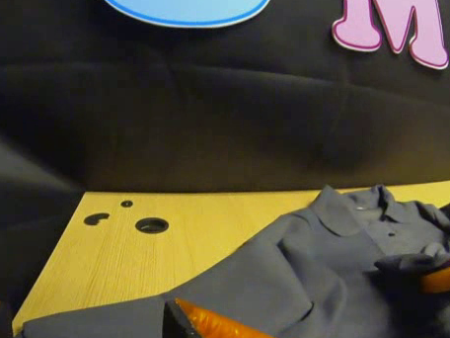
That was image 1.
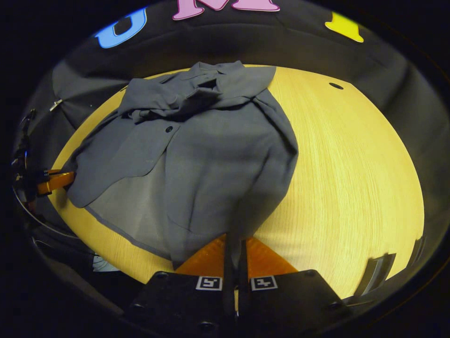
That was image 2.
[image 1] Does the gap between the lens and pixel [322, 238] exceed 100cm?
Nope.
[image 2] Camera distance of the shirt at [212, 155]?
18.9cm.
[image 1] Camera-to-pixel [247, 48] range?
46.9cm.
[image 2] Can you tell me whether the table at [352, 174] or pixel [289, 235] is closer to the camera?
Pixel [289, 235].
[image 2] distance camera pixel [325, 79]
36.2cm.
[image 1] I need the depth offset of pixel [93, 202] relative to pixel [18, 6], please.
21.2cm.
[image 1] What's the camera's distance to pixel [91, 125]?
48.2cm.
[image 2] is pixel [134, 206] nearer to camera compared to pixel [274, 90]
Yep.
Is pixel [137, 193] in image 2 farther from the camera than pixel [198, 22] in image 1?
Nope.
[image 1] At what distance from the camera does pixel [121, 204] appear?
54.9cm.
